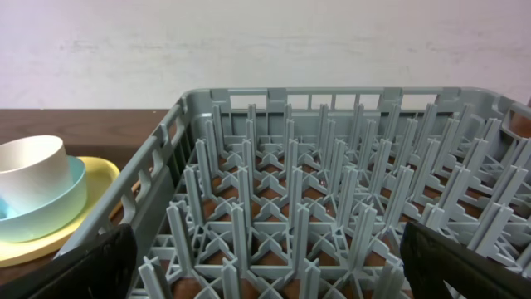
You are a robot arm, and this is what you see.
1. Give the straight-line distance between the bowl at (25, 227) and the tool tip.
~312 mm
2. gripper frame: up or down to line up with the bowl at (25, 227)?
down
